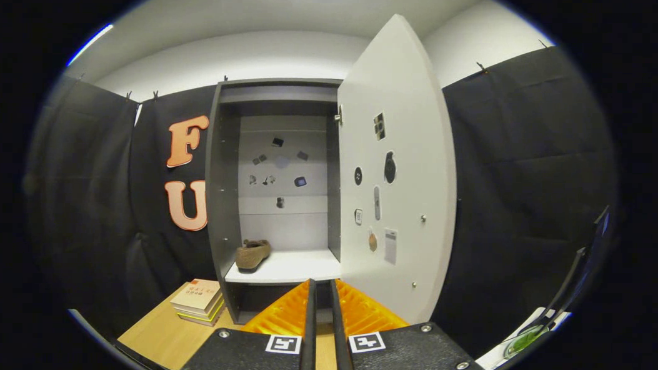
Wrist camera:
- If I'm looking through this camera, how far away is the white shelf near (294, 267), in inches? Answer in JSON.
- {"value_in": 21.6}
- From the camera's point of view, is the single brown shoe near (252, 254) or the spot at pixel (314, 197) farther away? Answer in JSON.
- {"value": "spot at pixel (314, 197)"}
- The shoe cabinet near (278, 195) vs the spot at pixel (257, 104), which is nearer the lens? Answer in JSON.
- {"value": "spot at pixel (257, 104)"}
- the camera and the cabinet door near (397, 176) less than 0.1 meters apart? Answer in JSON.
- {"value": false}
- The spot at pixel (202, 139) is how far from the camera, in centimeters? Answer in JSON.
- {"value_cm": 78.0}
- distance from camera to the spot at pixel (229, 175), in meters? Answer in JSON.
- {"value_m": 0.575}
